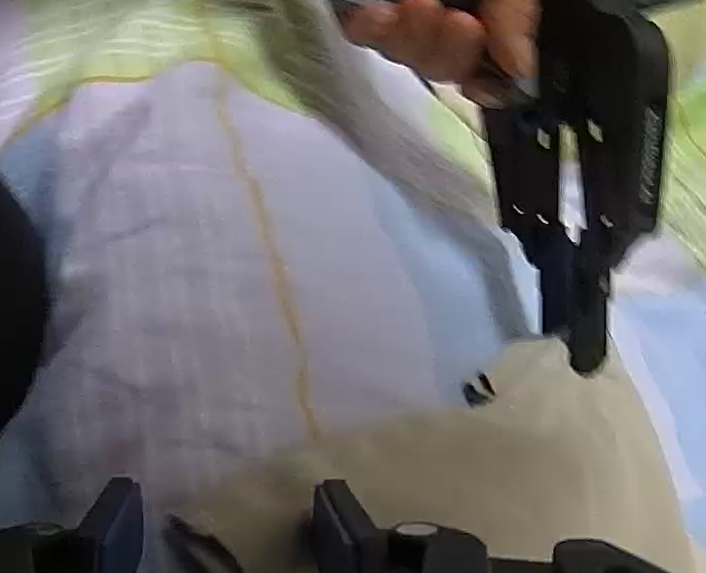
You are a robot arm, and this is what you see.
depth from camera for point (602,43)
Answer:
26.4 centimetres.
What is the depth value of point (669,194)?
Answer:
63.2 centimetres.
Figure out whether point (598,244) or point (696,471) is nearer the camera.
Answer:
Point (598,244).
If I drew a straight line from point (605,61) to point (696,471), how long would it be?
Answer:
36.7 centimetres.
